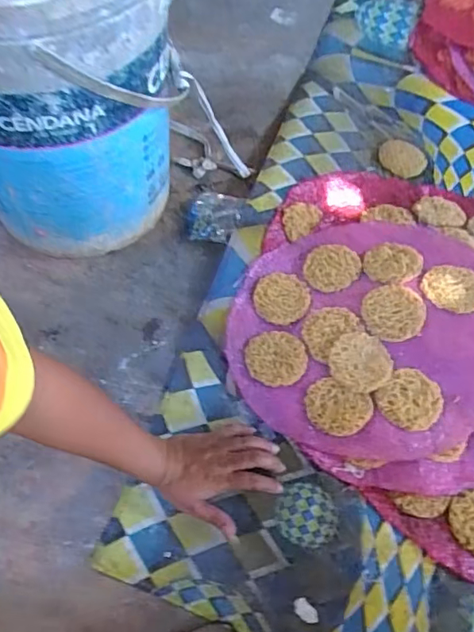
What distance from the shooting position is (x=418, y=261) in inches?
28.57

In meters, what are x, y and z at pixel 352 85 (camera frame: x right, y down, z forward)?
(0.205, -0.413, 0.977)

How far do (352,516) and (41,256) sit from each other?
53.5cm

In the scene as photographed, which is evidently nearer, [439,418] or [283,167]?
[439,418]

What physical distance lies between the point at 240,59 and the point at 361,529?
839 mm

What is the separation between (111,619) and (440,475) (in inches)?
15.34

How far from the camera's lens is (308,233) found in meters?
0.77

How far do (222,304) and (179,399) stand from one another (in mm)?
144

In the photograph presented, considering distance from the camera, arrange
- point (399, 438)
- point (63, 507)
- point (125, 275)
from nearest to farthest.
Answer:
1. point (63, 507)
2. point (399, 438)
3. point (125, 275)

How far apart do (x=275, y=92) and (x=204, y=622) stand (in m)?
0.83

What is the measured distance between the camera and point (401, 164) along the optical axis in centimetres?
86.9

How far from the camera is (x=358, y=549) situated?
56.4 centimetres

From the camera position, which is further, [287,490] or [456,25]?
[456,25]

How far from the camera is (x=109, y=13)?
0.47 meters

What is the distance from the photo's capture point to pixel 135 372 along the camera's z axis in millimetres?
656

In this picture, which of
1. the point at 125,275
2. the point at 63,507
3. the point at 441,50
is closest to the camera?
the point at 63,507

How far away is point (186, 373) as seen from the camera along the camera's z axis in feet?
2.14

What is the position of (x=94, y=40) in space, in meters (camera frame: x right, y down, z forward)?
(-0.129, -0.246, 0.467)

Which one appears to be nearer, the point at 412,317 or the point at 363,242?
the point at 412,317

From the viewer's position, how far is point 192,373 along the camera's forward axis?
649 mm

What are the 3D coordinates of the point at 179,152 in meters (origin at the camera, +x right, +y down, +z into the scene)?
(-0.097, -0.270, 0.872)

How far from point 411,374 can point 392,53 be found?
0.69 meters

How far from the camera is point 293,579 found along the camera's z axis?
54.1 cm
